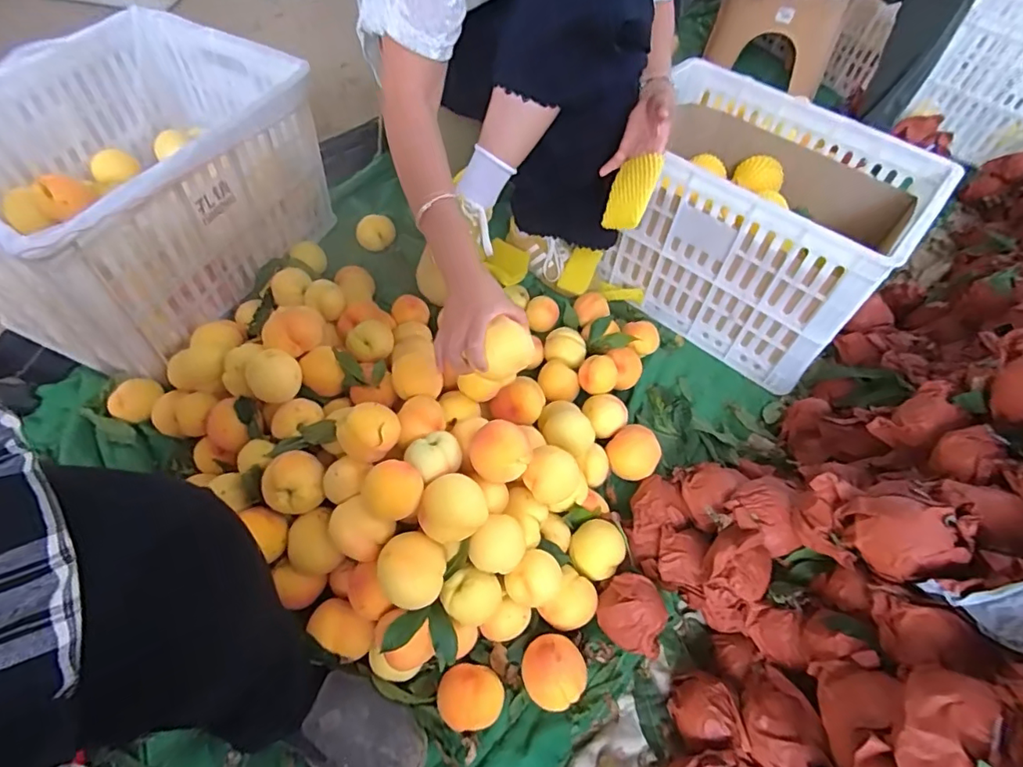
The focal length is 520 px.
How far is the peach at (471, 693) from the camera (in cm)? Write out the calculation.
Endpoints: (470, 663), (470, 732)
True span ≈ 7.9 cm
Apparent span = 732 − 663 = 69 px
Distance from the camera = focal length × true span ÷ apparent span = 520 × 7.9 ÷ 69 = 59.5 cm
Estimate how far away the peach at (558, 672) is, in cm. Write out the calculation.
Endpoints: (554, 633), (554, 712)
True span ≈ 9.2 cm
Apparent span = 712 − 633 = 79 px
Distance from the camera = focal length × true span ÷ apparent span = 520 × 9.2 ÷ 79 = 60.6 cm
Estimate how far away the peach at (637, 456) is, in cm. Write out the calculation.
Endpoints: (633, 423), (633, 481)
True span ≈ 8.8 cm
Apparent span = 481 − 423 = 58 px
Distance from the camera = focal length × true span ÷ apparent span = 520 × 8.8 ÷ 58 = 78.9 cm
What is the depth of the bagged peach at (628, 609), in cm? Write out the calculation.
Endpoints: (632, 572), (632, 652)
True span ≈ 9.9 cm
Apparent span = 652 − 572 = 80 px
Distance from the camera = focal length × true span ÷ apparent span = 520 × 9.9 ÷ 80 = 64.3 cm
